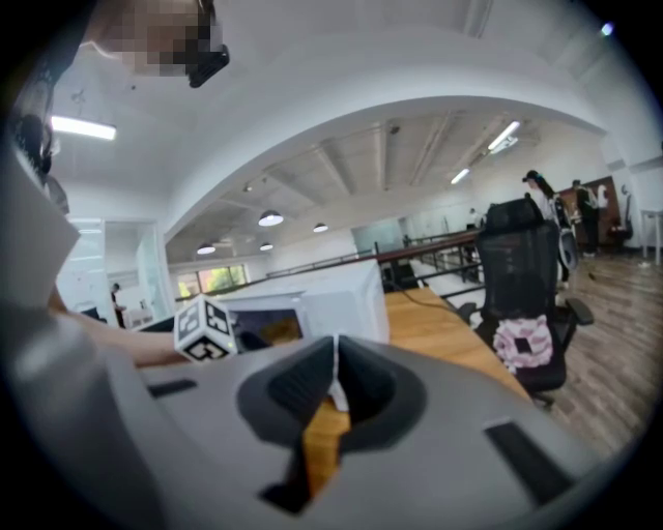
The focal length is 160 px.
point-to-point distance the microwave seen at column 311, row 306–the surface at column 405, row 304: 61.1 cm
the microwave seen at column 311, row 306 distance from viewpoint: 21.2 cm
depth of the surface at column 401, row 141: 321.6 cm
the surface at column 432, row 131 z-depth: 277.6 cm
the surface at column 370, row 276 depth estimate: 28.7 cm
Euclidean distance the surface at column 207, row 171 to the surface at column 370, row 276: 238.8 cm
